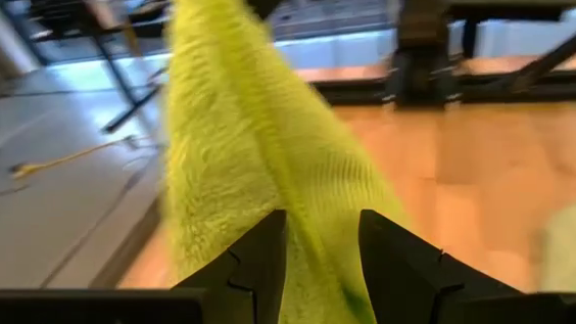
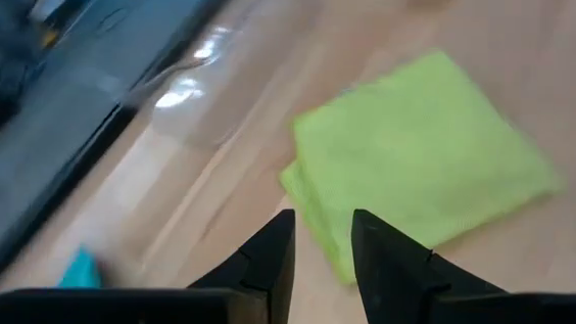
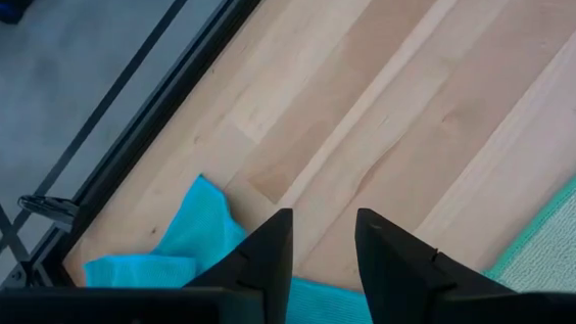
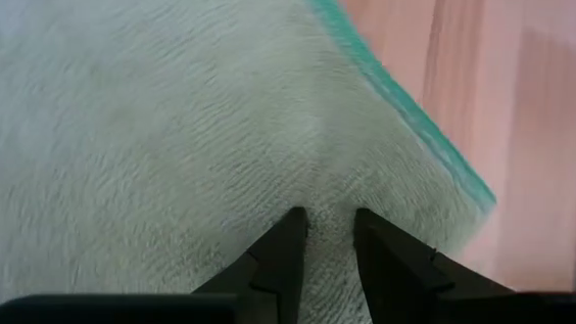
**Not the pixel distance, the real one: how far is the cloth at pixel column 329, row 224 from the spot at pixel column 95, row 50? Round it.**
Looks like 3 inches.

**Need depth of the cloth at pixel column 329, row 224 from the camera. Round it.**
I'd estimate 4 inches.

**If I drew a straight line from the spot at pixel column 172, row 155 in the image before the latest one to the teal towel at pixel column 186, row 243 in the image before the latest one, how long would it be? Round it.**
My estimate is 4 inches.

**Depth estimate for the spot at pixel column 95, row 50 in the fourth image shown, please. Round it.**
Estimated at 3 inches.

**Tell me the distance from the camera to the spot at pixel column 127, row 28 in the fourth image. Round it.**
Close to 3 inches.

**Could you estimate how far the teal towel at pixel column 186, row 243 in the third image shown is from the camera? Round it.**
11 inches or so.

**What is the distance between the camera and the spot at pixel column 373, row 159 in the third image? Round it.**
The camera is 10 inches from the spot at pixel column 373, row 159 in the third image.

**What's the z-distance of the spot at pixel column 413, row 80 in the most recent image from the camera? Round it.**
4 inches from the camera.

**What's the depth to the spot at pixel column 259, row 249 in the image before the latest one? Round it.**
I'd say 3 inches.

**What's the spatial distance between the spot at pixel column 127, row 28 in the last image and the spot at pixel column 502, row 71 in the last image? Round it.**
Around 5 inches, point to point.

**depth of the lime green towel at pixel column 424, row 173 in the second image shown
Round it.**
It's 10 inches away.

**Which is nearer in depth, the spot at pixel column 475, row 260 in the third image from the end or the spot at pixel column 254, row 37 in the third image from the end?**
It looks like the spot at pixel column 475, row 260 in the third image from the end is nearer.

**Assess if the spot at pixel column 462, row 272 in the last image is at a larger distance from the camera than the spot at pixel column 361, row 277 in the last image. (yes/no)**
no

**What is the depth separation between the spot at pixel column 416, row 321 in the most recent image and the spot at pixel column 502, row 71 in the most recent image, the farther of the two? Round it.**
2 inches behind.

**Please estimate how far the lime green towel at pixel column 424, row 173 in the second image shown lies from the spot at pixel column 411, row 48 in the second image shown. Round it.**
Around 5 inches, point to point.

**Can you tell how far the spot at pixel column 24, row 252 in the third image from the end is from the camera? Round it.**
It's roughly 14 inches from the lens.

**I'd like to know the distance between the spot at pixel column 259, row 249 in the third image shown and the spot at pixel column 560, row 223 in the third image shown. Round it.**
~8 inches

